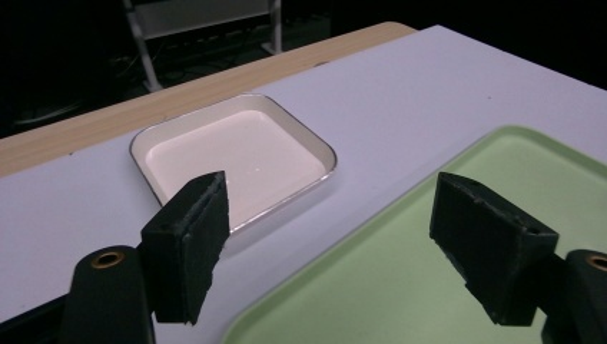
Query: Does the tray @ (431, 264) appear closer to the camera than point (517, 201) in this picture?
Result: yep
Query: Order the dish @ (236, 152) and point (395, 323) by distance to the camera: which is closest?
Result: That's point (395, 323).
Query: Find the distance between point (29, 113) and the camera. (in mm) Roughly is fine.
Result: 1338 mm.
Query: What's the length of the vector from point (29, 113) to the tray @ (431, 264) in mm? Roughly is fine.
Result: approx 1728 mm
Query: distance from camera to point (301, 317) in mm? Roughly is fine.
Result: Roughly 202 mm from the viewpoint.
Query: How far off is point (62, 108) from whoever took this picture in mm? Roughly is fine.
Result: About 1387 mm from the camera.
Query: Tell me how far into the scene point (252, 250) sits, measured from the camera. (in mm) Roughly is fine.
Result: Somewhere near 239 mm.
Query: Could you estimate how far point (510, 121) is from the camera in mm? Roughly is fine.
Result: Looks like 369 mm.
